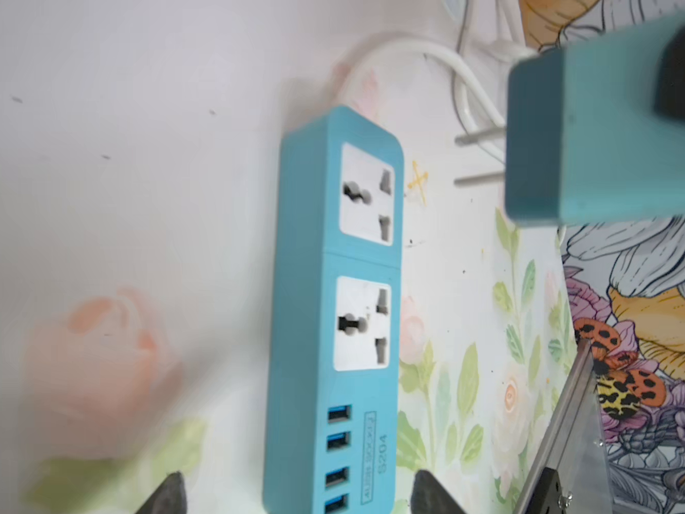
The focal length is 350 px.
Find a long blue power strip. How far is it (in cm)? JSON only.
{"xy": [329, 482], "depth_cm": 13.2}
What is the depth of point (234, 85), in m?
0.141
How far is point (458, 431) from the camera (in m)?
0.250
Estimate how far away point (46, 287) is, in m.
0.101
